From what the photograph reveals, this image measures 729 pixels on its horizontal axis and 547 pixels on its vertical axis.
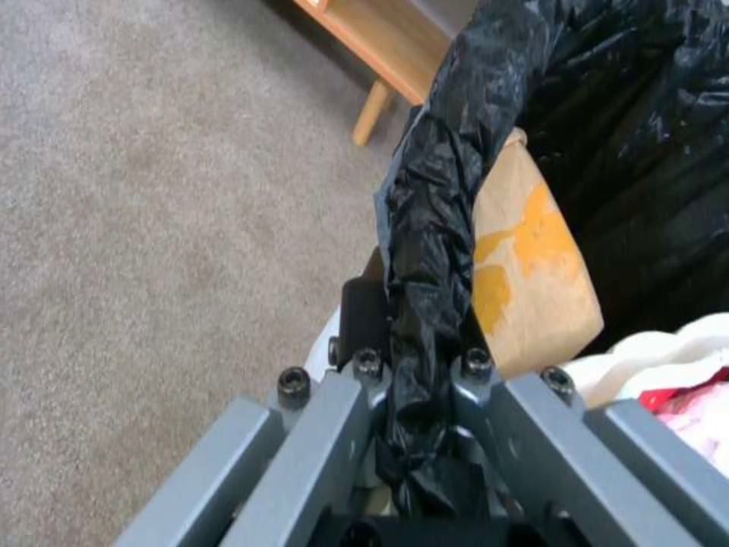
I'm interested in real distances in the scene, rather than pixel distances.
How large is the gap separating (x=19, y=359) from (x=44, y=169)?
20.1 centimetres

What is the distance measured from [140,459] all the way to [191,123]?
1.354ft

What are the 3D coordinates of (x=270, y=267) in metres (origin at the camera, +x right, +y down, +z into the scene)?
(-0.144, -0.006, 0.578)

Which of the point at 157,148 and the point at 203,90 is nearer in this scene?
the point at 157,148

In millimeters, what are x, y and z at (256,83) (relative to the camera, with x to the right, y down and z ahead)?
(-213, -282, 740)

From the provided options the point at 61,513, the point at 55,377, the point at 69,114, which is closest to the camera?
the point at 61,513

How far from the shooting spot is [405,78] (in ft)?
2.31

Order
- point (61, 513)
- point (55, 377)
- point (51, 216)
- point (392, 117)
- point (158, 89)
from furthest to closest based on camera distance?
point (392, 117) > point (158, 89) > point (51, 216) > point (55, 377) > point (61, 513)

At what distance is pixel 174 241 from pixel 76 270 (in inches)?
4.56

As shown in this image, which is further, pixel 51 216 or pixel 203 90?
pixel 203 90

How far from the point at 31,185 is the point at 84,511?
0.32m

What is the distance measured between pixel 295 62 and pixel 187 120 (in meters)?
0.30

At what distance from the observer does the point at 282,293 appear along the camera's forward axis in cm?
56.8

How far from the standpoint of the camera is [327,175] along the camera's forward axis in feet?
2.38

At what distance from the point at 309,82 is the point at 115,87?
377 millimetres

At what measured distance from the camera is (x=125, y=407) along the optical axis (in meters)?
0.41

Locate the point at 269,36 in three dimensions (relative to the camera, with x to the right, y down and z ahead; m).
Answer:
(-0.208, -0.395, 0.828)

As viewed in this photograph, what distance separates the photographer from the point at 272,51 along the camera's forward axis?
0.81 m

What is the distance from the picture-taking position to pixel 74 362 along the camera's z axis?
16.11 inches

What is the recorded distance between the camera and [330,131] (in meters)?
0.79

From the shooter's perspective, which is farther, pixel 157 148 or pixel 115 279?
pixel 157 148

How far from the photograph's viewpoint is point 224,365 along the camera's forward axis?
0.48 meters

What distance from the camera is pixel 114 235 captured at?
0.49m
